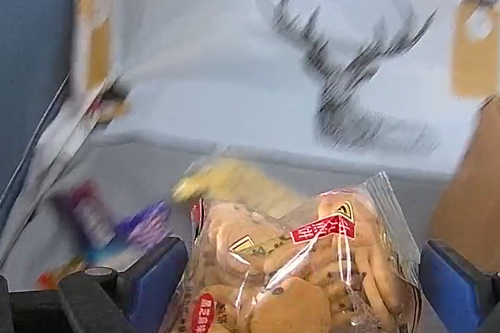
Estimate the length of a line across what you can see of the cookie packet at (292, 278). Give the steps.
Physical size: about 6.3 cm
Endpoints: (180, 283), (416, 274)
Size in the image = sqrt((416 - 180)^2 + (283 - 274)^2) = 236 px
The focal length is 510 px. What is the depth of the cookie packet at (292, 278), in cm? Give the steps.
Depth = focal length * physical size / size in the image = 510 * 6.3 / 236 = 13.6 cm
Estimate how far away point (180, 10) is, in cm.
52.2
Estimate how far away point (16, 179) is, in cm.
33.0
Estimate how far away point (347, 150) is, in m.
0.471
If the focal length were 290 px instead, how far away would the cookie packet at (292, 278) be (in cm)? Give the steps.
Depth = focal length * physical size / size in the image = 290 * 6.3 / 236 = 7.7 cm
